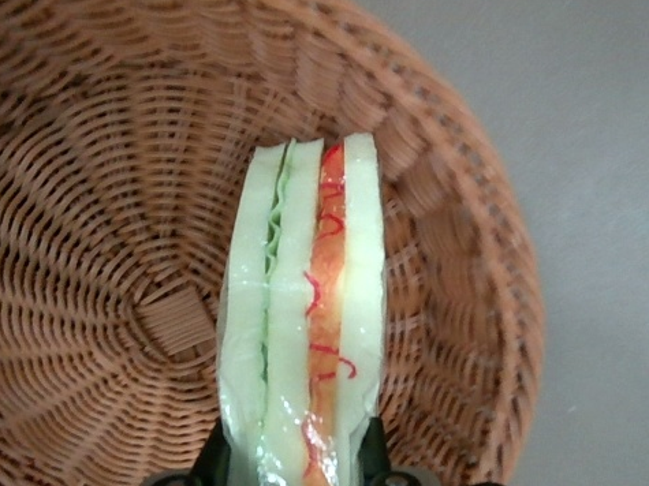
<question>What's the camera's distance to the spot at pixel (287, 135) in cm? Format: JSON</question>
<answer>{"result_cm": 21.6}</answer>
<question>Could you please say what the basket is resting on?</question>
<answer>The basket is resting on a plain grey surface.</answer>
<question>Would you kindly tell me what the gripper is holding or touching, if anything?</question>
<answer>The gripper appears to be holding the lower end of a plastic-wrapped sandwich between its dark fingers.</answer>
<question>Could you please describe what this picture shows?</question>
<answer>A wrapped sandwich, or a toy-like model of one, with pale bread-like layers and green and reddish-orange fillings is seen from above over a round brown woven basket on a plain grey surface.</answer>
